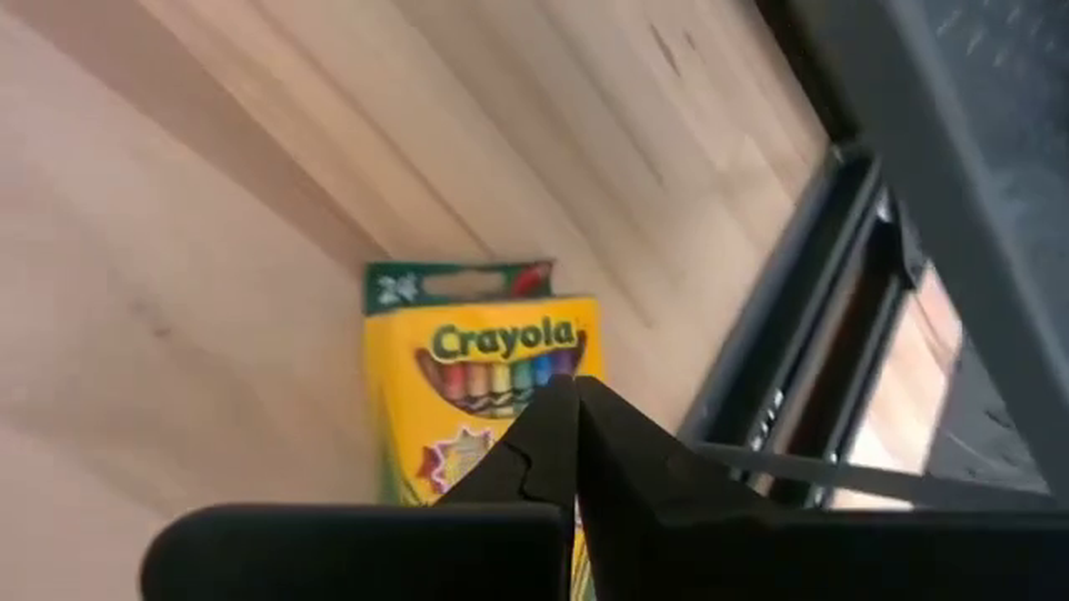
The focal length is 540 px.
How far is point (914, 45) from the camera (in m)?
0.076
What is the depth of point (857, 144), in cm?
30.0
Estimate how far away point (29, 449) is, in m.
0.116
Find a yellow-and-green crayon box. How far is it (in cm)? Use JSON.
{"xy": [461, 358], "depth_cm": 14.3}
